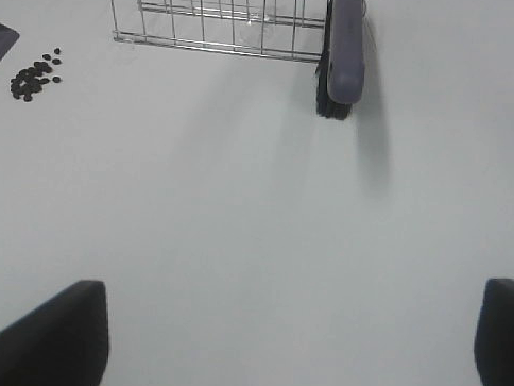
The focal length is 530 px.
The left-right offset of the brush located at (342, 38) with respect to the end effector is 4.8cm to the right.
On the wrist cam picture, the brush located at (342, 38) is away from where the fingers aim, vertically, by 2.3cm up.
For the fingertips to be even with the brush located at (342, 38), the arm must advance 34.8cm.
